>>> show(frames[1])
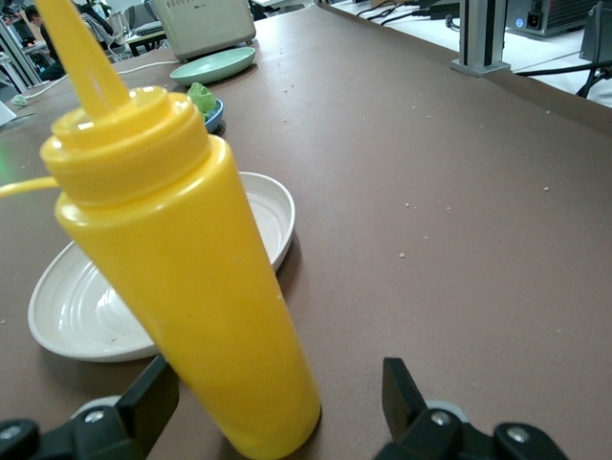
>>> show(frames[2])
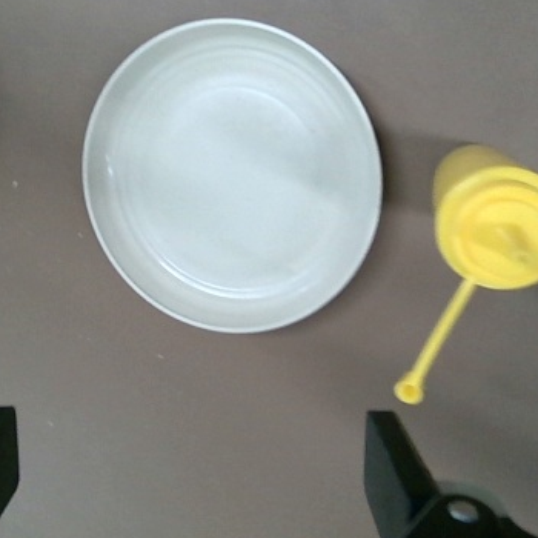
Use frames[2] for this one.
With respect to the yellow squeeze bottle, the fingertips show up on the left side of the frame.
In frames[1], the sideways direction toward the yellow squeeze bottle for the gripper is left.
